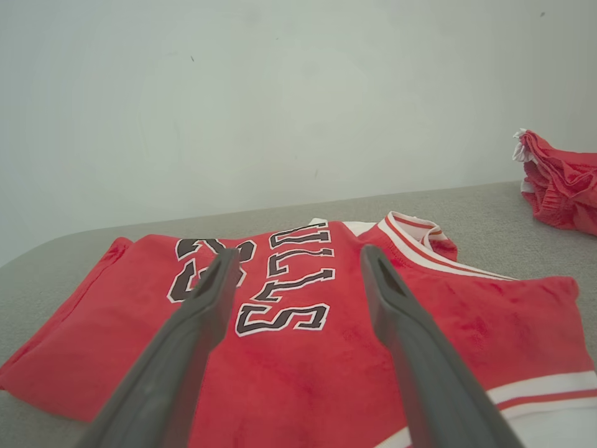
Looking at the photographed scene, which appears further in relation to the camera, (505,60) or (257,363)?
(505,60)

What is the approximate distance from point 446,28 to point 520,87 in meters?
0.153

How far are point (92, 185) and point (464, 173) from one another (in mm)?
837

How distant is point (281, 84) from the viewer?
22.23 inches

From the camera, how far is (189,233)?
0.451m

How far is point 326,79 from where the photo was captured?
545mm

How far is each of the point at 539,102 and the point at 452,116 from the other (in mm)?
135

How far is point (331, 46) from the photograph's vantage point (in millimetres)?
522

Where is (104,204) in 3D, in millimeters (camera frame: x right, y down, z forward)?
(-483, -49, 777)

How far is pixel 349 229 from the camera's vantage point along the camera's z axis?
0.277 meters

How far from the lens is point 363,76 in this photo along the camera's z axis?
529 mm

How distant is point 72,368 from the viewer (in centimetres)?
22.1

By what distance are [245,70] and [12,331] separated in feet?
1.682

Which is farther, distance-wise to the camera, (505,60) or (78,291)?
(505,60)

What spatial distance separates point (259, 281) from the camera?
9.78 inches

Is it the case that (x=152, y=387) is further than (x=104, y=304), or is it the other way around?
(x=104, y=304)

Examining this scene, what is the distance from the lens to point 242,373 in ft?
0.595

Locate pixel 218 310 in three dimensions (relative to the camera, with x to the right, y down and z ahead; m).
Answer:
(-0.023, 0.025, 0.085)

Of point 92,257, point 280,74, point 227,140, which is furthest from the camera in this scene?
point 227,140

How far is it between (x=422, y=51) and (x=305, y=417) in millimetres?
547

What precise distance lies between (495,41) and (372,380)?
0.548 meters

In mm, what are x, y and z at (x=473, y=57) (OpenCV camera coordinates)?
(278, -264, 480)

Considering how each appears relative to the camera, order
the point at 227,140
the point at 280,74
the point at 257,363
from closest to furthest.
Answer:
the point at 257,363 < the point at 280,74 < the point at 227,140
